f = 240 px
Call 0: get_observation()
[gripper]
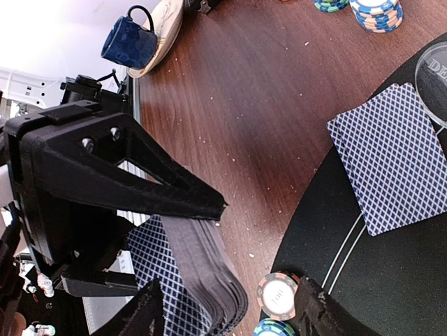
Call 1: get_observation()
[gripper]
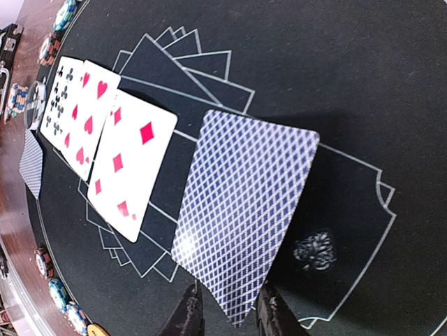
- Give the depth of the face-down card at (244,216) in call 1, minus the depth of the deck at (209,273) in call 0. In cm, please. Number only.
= 2.8
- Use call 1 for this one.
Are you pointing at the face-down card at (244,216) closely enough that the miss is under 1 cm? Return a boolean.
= false
